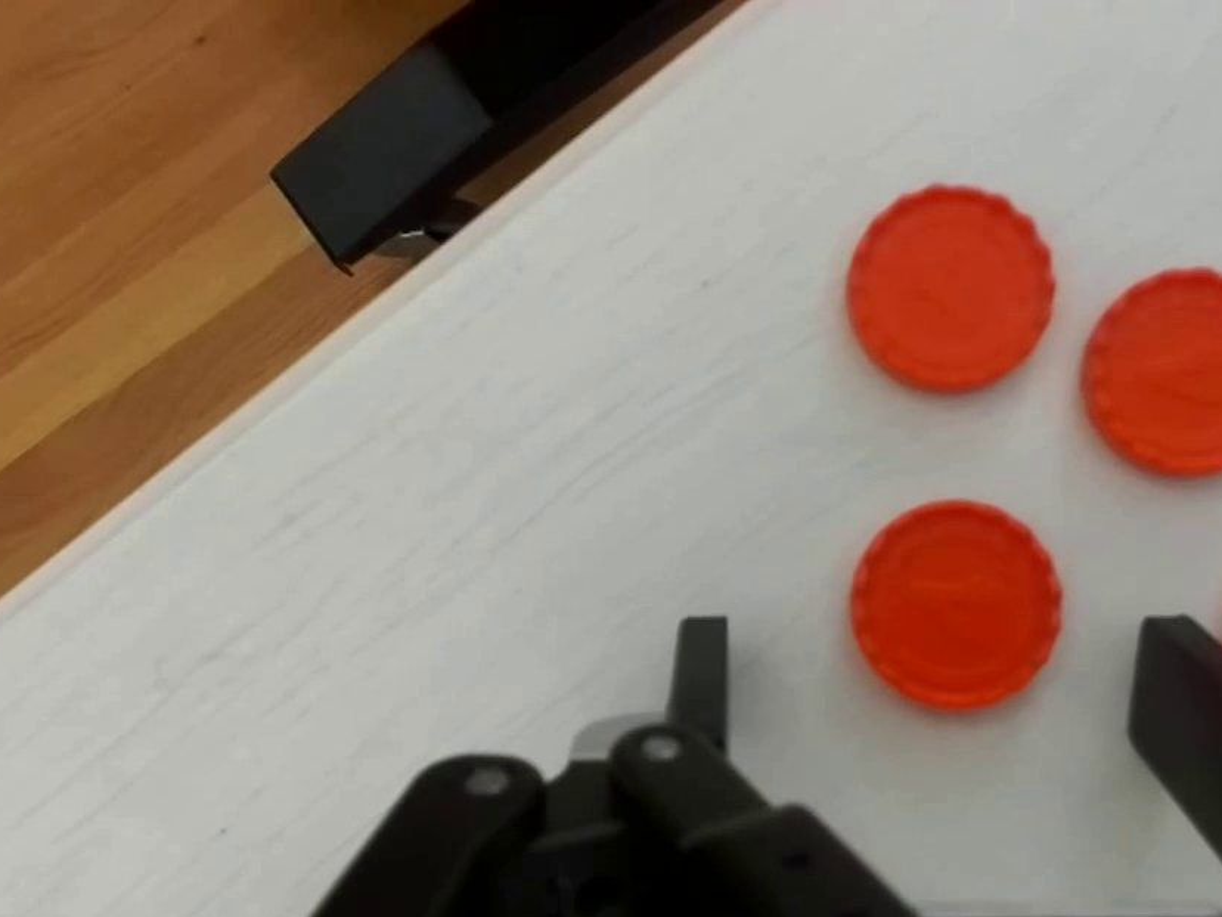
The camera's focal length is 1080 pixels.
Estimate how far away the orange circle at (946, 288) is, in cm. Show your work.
True span: about 3.1 cm
Endpoints: (847, 288), (1054, 288)
Apparent span = 1054 - 847 = 207 px
Depth = focal length * true span / apparent span = 1080 * 3.1 / 207 = 16.2 cm
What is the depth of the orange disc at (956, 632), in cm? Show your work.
True span: about 3.2 cm
Endpoints: (956, 501), (956, 711)
Apparent span = 711 - 501 = 210 px
Depth = focal length * true span / apparent span = 1080 * 3.2 / 210 = 16.5 cm
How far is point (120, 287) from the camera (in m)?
0.81
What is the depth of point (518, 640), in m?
0.17
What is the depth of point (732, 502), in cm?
16.8
